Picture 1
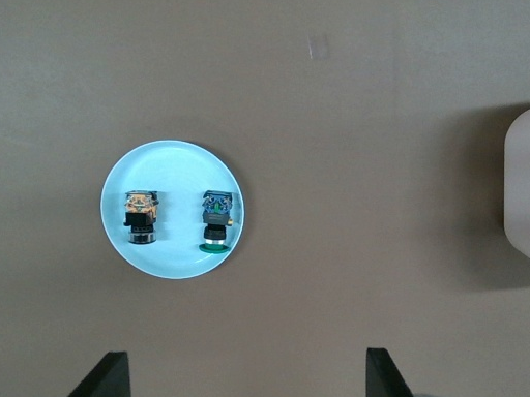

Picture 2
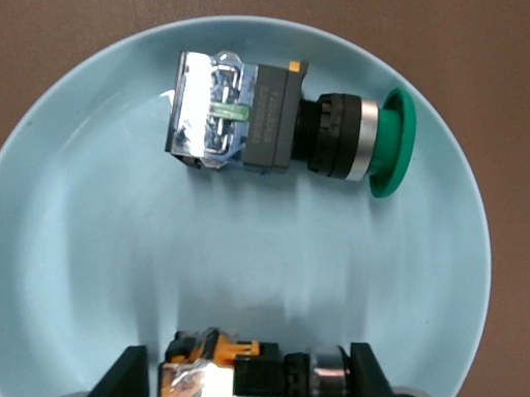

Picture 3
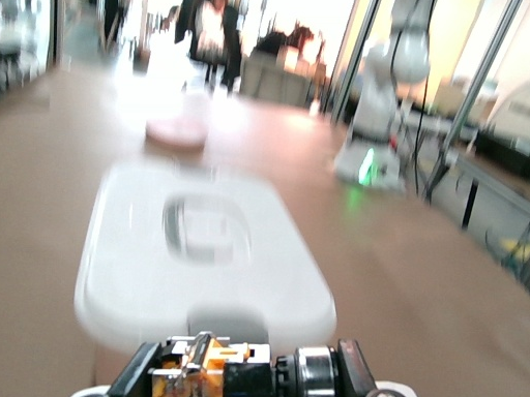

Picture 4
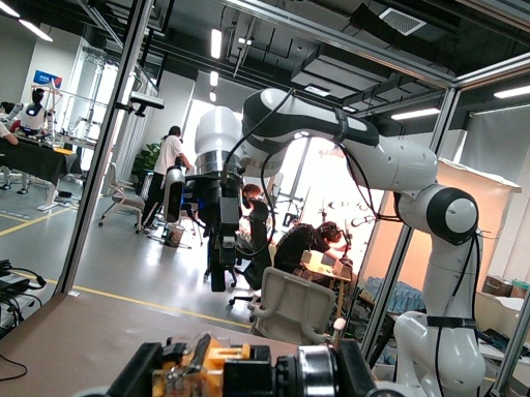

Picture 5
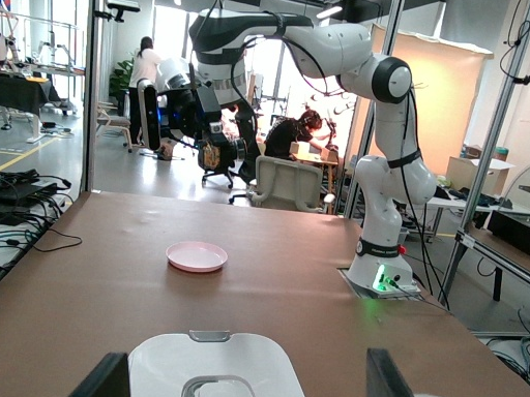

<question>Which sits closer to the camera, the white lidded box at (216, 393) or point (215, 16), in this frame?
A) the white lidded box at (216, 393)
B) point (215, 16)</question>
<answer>A) the white lidded box at (216, 393)</answer>
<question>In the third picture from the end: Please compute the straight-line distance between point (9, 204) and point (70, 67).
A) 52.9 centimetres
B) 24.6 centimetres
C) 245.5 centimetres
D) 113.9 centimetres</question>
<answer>D) 113.9 centimetres</answer>
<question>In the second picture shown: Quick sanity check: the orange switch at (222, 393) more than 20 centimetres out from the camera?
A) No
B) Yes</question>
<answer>A) No</answer>
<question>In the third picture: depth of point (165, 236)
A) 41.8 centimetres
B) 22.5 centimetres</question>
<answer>A) 41.8 centimetres</answer>
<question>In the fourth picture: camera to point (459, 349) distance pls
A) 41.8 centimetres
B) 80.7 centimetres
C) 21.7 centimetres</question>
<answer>B) 80.7 centimetres</answer>
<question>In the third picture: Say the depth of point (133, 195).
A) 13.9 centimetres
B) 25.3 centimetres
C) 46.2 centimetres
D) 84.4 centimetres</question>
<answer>C) 46.2 centimetres</answer>
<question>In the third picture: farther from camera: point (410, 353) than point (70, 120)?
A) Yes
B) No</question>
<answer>B) No</answer>
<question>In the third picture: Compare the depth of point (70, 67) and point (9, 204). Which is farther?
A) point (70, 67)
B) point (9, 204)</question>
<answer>A) point (70, 67)</answer>
